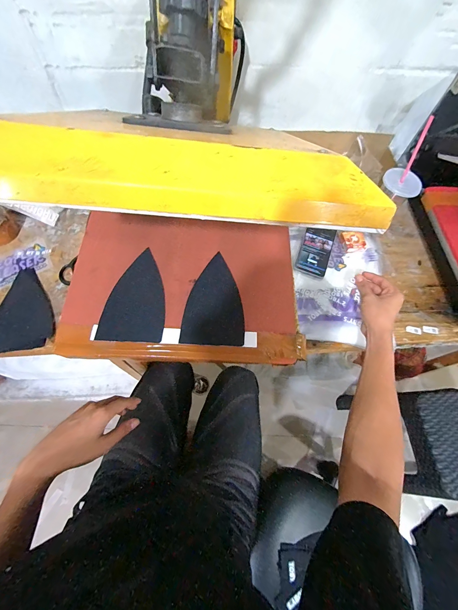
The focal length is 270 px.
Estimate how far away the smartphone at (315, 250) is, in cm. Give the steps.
Edges: (322, 228), (309, 275)
True span across the view ≈ 11.9 cm
Span in pixels = sqrt((322 - 309)^2 + (275 - 228)^2) = 49 px
Distance = focal length * true span / span in pixels = 270 * 11.9 / 49 = 65.6 cm
